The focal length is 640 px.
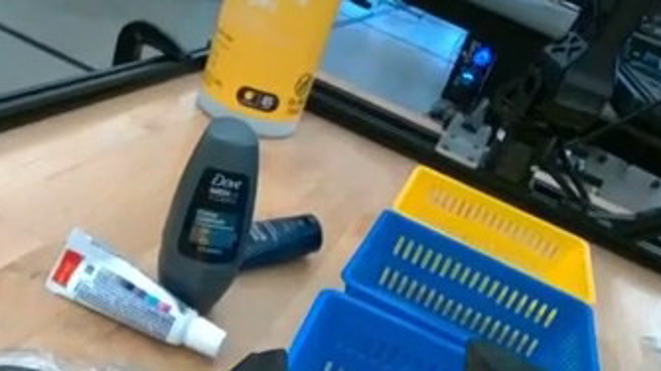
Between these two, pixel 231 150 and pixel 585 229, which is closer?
pixel 231 150

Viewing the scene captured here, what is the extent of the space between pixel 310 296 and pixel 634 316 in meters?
0.325

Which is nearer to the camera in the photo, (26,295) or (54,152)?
(26,295)

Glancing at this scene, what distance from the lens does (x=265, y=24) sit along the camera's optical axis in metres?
0.592

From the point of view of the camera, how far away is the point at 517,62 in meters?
1.178

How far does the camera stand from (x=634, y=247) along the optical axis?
0.694m

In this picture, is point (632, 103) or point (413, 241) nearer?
point (413, 241)

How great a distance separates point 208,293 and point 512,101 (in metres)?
0.467

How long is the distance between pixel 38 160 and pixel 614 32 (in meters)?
0.527

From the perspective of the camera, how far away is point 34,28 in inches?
128.86

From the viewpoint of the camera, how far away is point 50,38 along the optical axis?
3.241 meters

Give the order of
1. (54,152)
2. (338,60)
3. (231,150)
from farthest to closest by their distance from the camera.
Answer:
1. (338,60)
2. (54,152)
3. (231,150)

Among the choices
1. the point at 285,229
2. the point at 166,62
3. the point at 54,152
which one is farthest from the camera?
the point at 166,62

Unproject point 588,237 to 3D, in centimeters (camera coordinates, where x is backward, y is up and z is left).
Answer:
(-70.3, -5.8, -28.2)

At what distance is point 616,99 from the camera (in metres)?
1.047

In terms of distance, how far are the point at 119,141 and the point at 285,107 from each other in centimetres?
17.1

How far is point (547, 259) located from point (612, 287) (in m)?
0.125

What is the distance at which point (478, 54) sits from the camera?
3.967ft

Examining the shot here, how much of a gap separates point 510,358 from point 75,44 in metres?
3.540

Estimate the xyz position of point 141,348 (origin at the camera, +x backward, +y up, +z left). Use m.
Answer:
(-0.331, -0.087, 0.101)

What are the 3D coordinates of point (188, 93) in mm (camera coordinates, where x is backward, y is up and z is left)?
(-675, 94, 149)

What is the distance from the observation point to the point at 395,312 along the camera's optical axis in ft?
1.123

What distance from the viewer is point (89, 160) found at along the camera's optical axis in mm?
486
